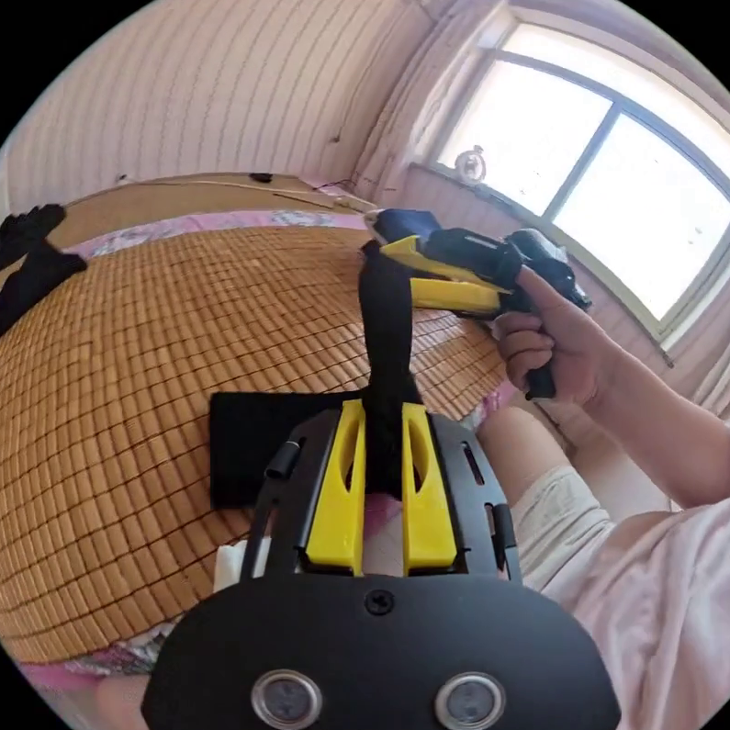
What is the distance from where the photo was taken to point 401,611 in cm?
3.7

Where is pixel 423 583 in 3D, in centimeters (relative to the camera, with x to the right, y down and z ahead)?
(1.2, 4.7, 4.3)

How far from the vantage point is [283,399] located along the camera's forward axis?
421mm

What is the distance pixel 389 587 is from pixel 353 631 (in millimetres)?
13

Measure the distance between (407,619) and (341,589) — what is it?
0.016 meters

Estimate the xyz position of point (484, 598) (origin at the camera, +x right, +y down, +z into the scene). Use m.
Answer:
(0.025, 0.050, 0.037)

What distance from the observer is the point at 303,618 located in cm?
3.6

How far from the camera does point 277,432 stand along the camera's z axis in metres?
0.368

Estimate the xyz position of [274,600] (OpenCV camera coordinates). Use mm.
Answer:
(-22, 50, 39)

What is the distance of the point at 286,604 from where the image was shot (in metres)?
0.039

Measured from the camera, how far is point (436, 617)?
0.035 meters

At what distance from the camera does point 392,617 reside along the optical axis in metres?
0.036

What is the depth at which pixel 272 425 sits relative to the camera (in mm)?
374

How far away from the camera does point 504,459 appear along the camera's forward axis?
0.437 metres
